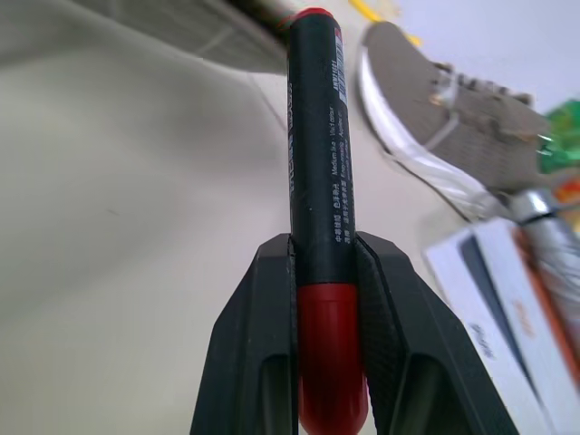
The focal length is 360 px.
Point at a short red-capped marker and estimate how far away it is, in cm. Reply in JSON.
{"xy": [333, 403], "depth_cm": 7.7}
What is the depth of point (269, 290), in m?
0.07
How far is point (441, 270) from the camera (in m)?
0.31
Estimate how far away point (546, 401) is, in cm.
28.2
